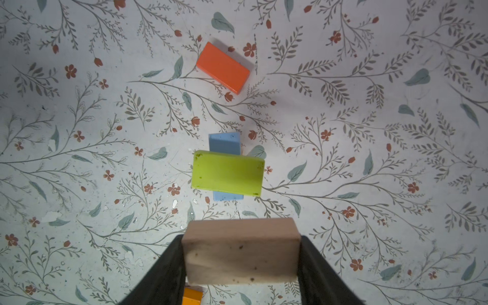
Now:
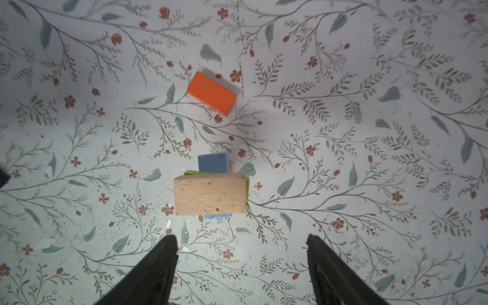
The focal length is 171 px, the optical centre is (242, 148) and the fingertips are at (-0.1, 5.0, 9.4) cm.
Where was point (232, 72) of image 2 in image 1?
[246, 45]
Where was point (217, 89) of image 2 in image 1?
[229, 64]
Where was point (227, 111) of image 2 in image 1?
[239, 89]
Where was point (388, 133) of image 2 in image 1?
[411, 120]
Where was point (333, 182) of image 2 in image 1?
[347, 169]
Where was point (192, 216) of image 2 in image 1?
[199, 197]
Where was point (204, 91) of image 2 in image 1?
[214, 66]
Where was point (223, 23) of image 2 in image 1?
out of view
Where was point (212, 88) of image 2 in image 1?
[223, 62]
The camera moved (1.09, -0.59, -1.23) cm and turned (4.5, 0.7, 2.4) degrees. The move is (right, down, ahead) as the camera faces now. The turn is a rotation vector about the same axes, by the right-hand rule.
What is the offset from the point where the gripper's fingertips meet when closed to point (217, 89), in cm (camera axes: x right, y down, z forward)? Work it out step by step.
Same point in image 1: (229, 64)
Lens distortion: small
Corrected for the turn = (229, 64) rotated by (-4.5, -0.7, -2.4) degrees = (224, 81)
Shift in y = 81 - 89 = -8 px, too small to triangulate
Estimated depth ≈ 22.3 cm
Right of the camera ≈ -3.2 cm
Down from the camera ≈ -7.2 cm
Offset = (right, down, depth) - fingertips = (-3.2, -7.2, 22.3) - (-0.1, 5.0, 9.4) = (-3.1, -12.2, 12.9) cm
Would the fingertips close on that exact spot? no
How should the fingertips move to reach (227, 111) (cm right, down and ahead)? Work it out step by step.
Same point in image 1: (239, 89)
Lens distortion: small
Corrected for the turn = (239, 89) rotated by (-4.5, -0.7, -2.4) degrees = (235, 104)
Shift in x = 235 - 227 = 8 px, too small to triangulate
Estimated depth ≈ 22.5 cm
Right of the camera ≈ -1.9 cm
Down from the camera ≈ -4.5 cm
Offset = (right, down, depth) - fingertips = (-1.9, -4.5, 22.5) - (-0.1, 5.0, 9.4) = (-1.8, -9.5, 13.1) cm
Would the fingertips close on that exact spot? no
